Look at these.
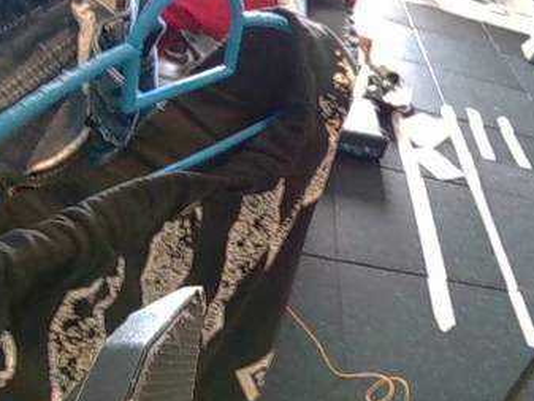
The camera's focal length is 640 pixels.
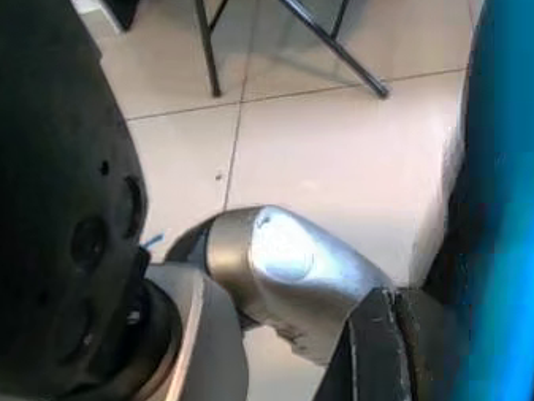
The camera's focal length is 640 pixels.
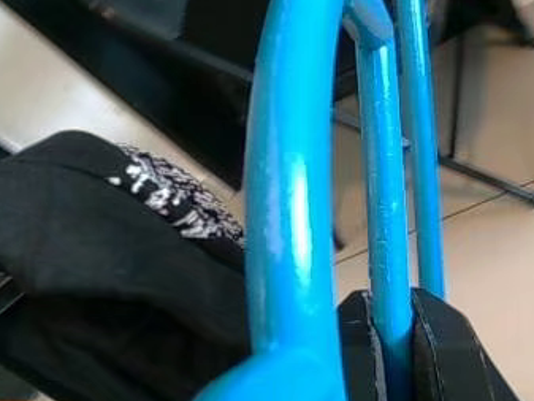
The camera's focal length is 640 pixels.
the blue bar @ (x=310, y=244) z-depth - 5.6 centimetres.
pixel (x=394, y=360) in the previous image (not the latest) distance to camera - 7.1 centimetres.
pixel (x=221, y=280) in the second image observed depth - 45.9 centimetres.
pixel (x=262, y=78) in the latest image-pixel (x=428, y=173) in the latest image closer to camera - Pixel (x=262, y=78) in the latest image.
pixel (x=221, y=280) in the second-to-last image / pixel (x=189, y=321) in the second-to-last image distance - 8.6 centimetres.
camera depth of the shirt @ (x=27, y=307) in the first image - 25.0 centimetres.
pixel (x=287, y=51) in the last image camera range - 6.0 centimetres.
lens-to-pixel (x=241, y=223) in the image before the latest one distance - 47.1 centimetres.
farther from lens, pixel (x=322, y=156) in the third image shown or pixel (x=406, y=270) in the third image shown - Pixel (x=406, y=270) in the third image shown.
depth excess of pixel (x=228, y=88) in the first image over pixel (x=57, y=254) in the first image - 9.3 centimetres.
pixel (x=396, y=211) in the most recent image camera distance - 9.2 centimetres.
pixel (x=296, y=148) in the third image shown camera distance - 5.7 centimetres.
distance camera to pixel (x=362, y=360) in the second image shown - 7.2 centimetres.
